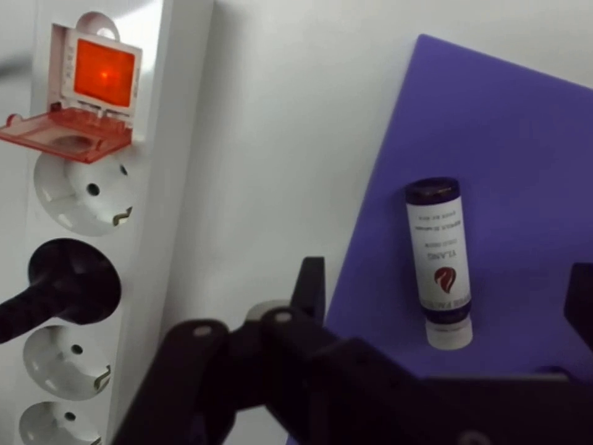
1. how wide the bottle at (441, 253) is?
2.4 centimeters
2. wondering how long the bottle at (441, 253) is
8.1 centimeters
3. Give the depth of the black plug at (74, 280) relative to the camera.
18.2 centimeters
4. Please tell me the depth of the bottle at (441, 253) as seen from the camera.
19.6 centimeters
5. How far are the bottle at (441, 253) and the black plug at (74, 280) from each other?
15.1 centimeters
